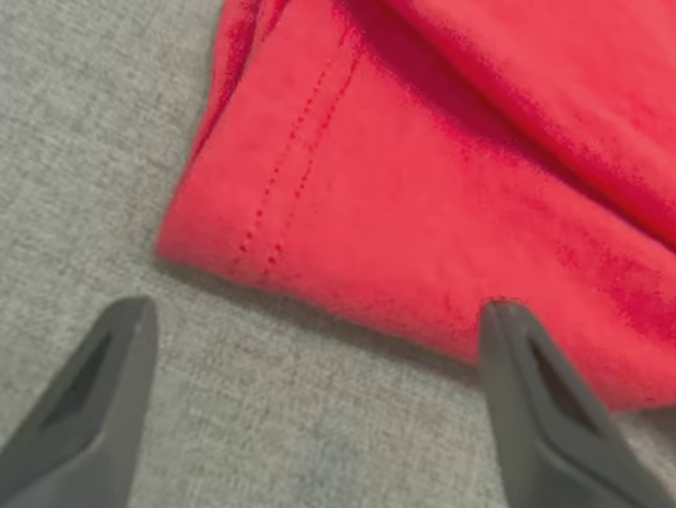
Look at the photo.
Of the two, point (141,470) and point (283,212), which is closest to the camera? Reply in plain English.
Point (141,470), I think.
Of the two, point (195,383) and point (418,224), which is closest to the camera? Reply in plain English.
Point (195,383), I think.
Of the two, point (45,437) and point (490,277), which is closest to the camera? Reply in plain English.
Point (45,437), I think.
Distance between point (45,437) and point (141,470) please
[m] Reply in plain English.
approx 0.035m
I want to know how far point (442,384) is from the camera. [m] Reply in plain English.
Close to 0.142m.
